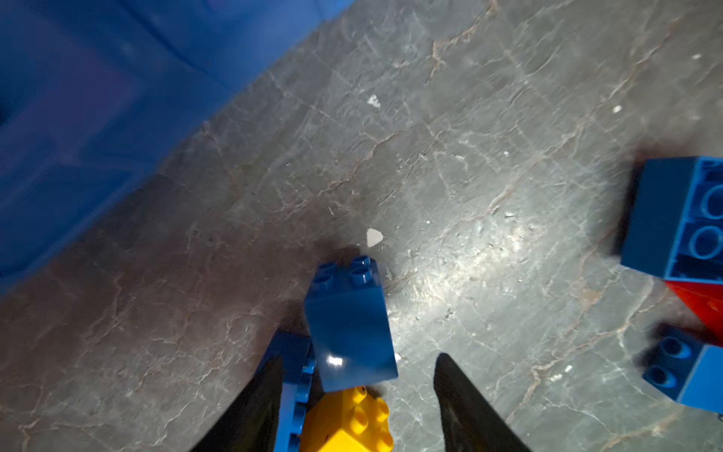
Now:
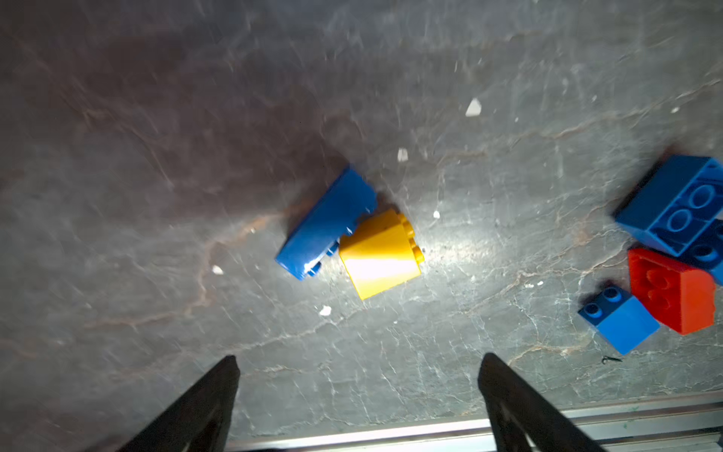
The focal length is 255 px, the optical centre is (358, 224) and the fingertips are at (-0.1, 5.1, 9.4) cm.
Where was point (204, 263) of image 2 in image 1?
out of view
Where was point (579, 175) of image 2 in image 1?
[540, 235]
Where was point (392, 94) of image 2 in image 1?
[281, 271]
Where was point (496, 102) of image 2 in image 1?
[395, 218]
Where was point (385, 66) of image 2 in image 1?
[259, 250]
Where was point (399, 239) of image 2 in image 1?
[348, 447]
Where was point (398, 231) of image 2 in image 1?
[341, 440]
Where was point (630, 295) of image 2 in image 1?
[701, 342]
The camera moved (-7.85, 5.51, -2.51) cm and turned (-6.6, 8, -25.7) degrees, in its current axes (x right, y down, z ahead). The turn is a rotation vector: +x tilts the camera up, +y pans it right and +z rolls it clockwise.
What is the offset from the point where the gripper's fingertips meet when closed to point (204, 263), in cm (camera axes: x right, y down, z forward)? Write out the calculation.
Same point in image 1: out of view, so can't triangulate
Estimated depth: about 17.3 cm
Right of the camera: about -10.5 cm
Down from the camera: about 2.5 cm
Offset = (right, down, depth) - fingertips = (-10.5, 2.5, 17.3) - (-0.1, 5.1, 9.4) = (-10.4, -2.6, 7.9) cm
Between the fingers? no
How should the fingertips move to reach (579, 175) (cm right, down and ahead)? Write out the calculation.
Same point in image 1: (540, 235)
Lens distortion: small
With the camera's turn undone = (540, 235) rotated by (6.6, -8, 25.7) degrees = (476, 270)
Parallax in x = 476 - 579 = -103 px
Pixels from centre = 476 - 358 = 118 px
Depth = (focal length * move right - pixels from centre * move ahead) / parallax = (255 * (-7.85) - 118 * (-2.51)) / (-103) = (-2001.75 - (-296.18)) / (-103) = -1705.57 / (-103) = 16.6 cm
Right of the camera: about 14.4 cm
Down from the camera: about -3.0 cm
Offset = (right, down, depth) - fingertips = (14.4, -3.0, 16.6) - (-0.1, 5.1, 9.4) = (14.5, -8.1, 7.2) cm
Between the fingers? no
